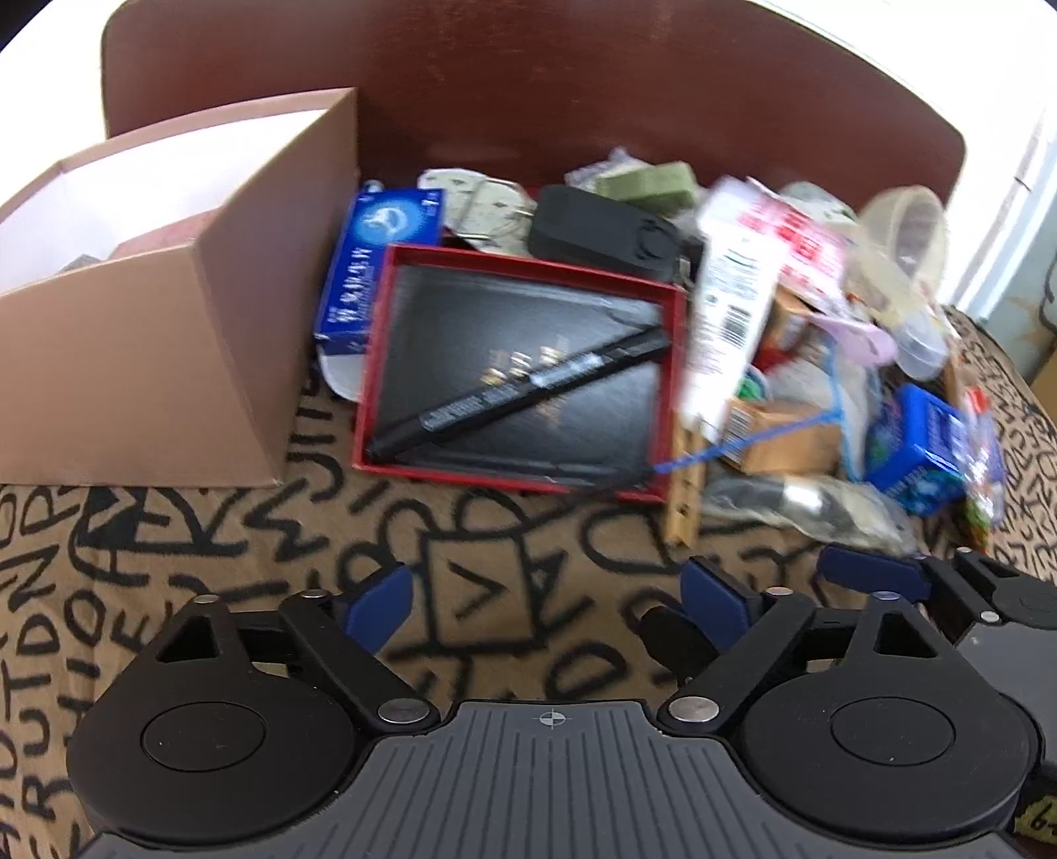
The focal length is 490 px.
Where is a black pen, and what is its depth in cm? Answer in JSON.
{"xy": [522, 390], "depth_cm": 21.1}
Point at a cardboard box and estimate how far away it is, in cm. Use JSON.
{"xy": [166, 344], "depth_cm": 12.5}
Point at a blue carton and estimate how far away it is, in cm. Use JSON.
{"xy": [919, 456], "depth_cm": 21.5}
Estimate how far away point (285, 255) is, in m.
0.185
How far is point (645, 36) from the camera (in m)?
0.269
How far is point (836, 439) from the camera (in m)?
0.241
